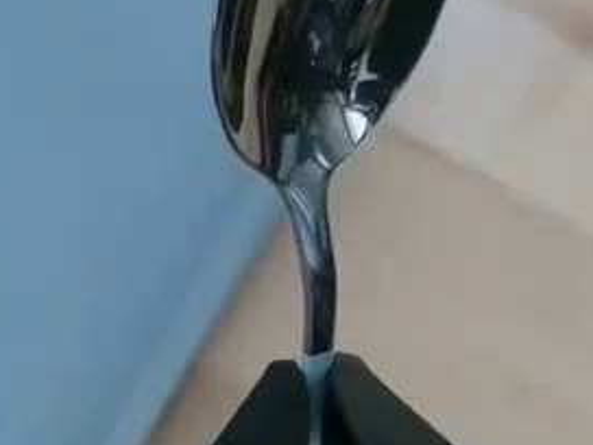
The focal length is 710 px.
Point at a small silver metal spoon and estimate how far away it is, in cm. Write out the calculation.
Position in the image: (334, 5)
Endpoints: (210, 53), (382, 110)
Size in pixels = sqrt((382 - 210)**2 + (110 - 53)**2) = 181 px
Physical size ~ 2.5 cm
Depth = focal length * physical size / size in pixels = 710 * 2.5 / 181 = 9.8 cm
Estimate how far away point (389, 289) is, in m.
0.215
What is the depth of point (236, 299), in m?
0.224
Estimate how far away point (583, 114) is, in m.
0.199
